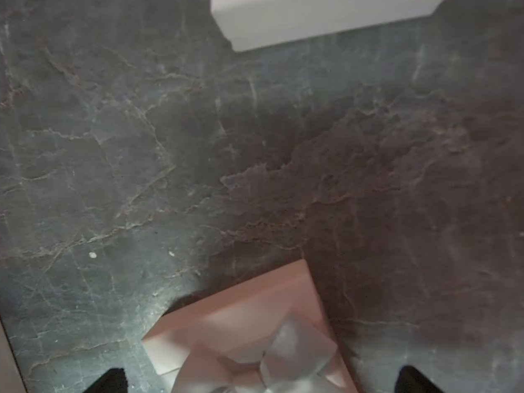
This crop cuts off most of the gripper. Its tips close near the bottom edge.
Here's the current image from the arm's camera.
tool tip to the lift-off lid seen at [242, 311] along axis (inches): 0.8
